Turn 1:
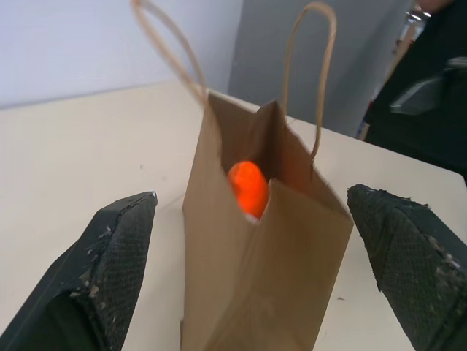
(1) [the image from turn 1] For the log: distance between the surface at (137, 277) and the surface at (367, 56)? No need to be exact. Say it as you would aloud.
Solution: Thirty-nine inches.
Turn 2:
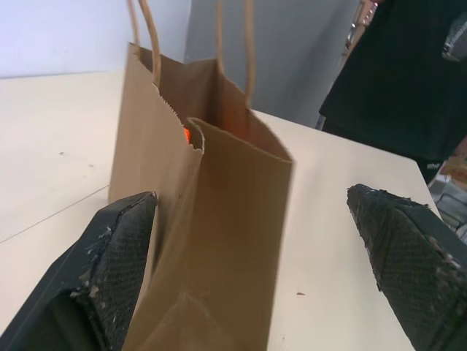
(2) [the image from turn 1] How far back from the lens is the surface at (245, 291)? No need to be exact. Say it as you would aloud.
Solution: Five inches.
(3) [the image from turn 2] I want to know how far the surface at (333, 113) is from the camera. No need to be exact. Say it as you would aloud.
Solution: Thirty-two inches.
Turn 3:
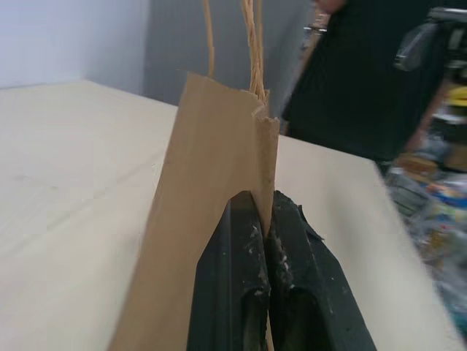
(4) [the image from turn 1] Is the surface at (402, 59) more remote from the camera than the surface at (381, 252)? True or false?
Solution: True.
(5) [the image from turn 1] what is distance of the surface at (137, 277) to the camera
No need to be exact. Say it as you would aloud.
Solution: Three inches.
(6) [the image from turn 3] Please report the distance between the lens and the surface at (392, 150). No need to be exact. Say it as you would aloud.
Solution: Thirty-four inches.
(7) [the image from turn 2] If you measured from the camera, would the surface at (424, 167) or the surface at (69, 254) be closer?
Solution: The surface at (69, 254).
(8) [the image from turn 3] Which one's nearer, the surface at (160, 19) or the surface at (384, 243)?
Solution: The surface at (384, 243).
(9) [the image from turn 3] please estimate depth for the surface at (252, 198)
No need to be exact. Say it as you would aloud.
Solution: Three inches.
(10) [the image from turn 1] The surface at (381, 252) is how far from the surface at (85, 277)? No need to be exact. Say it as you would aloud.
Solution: Three inches.
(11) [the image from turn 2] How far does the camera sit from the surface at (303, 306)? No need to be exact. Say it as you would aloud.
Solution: Nine inches.
